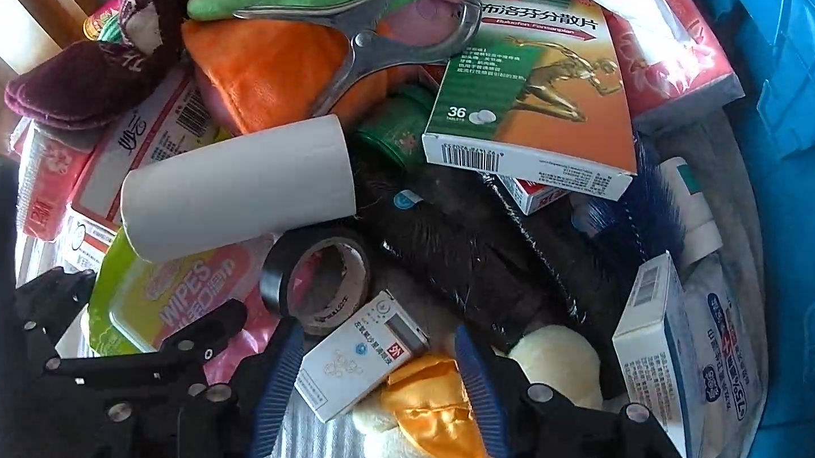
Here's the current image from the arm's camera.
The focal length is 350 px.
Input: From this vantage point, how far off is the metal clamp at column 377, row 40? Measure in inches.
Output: approx. 5.5 inches
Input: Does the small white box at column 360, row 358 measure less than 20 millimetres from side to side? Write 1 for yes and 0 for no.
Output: 0
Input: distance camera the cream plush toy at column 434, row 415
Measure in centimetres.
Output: approx. 13.1 centimetres
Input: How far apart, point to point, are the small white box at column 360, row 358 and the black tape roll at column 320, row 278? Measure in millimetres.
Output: approx. 43 millimetres
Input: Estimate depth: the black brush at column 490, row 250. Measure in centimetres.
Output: approx. 15.2 centimetres
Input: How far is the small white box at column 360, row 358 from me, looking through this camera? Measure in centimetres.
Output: approx. 14.4 centimetres
